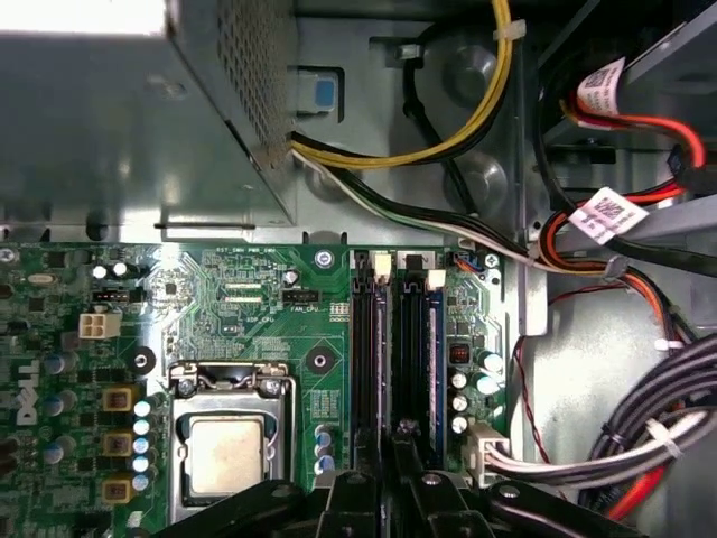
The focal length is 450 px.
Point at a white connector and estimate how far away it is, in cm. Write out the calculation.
Location: (482, 436)
Opposite edges: (474, 478), (493, 429)
Span in the image = sqrt((493 - 474)^2 + (478 - 429)^2) = 53 px
Real span ≈ 2.0 cm
Distance = focal length * real span / span in the image = 450 * 2.0 / 53 = 17.0 cm
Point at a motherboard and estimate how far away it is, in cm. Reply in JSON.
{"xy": [175, 376], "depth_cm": 18.3}
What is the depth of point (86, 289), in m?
0.19
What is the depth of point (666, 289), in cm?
17.1
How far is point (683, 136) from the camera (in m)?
0.12
